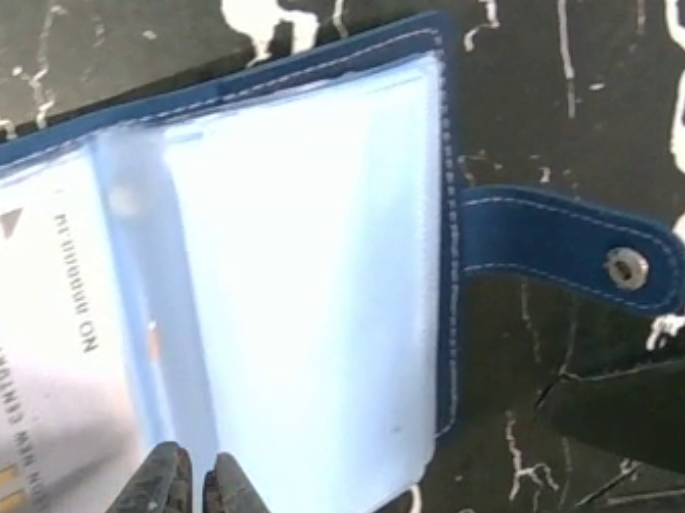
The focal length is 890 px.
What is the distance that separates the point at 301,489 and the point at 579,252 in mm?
77

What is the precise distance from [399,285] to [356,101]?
4.0 cm

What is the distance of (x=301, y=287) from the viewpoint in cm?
16.7

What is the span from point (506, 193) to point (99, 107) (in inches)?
3.85

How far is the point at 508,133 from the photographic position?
21.8 centimetres

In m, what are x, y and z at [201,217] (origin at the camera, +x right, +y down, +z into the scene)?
(-0.024, -0.006, 0.149)

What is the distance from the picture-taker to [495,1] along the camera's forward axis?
0.670ft

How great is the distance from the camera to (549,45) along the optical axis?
22.0 centimetres

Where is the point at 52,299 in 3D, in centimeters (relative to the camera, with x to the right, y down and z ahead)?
(-4.7, 0.7, 13.8)

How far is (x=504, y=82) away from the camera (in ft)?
0.698

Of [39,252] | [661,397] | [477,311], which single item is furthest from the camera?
[477,311]

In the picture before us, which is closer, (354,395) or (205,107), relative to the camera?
(205,107)

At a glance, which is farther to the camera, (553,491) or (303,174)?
(553,491)

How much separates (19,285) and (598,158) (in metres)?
0.163

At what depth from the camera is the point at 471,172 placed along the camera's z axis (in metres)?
0.214

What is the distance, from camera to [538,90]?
0.222 m

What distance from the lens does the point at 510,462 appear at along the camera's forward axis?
257 mm

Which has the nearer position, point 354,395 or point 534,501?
point 354,395

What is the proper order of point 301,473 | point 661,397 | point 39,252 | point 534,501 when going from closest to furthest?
point 39,252, point 301,473, point 661,397, point 534,501

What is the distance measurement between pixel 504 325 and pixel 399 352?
5.6 cm

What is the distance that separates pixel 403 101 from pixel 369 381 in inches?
2.22

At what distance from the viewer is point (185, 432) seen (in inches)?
6.30

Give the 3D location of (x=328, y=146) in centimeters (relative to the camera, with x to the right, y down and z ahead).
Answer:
(-0.3, -1.9, 16.3)
